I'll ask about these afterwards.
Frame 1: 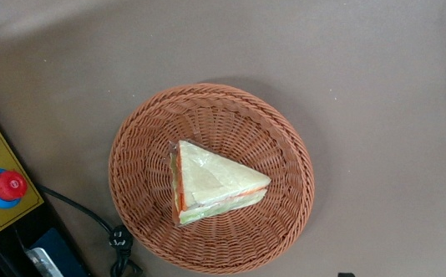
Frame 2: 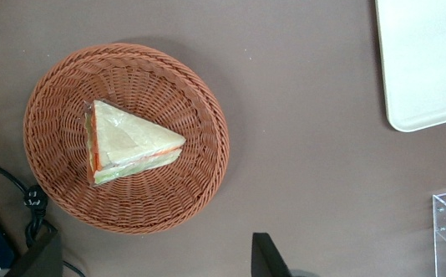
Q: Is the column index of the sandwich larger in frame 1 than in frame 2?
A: yes
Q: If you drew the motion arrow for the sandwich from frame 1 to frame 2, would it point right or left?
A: left
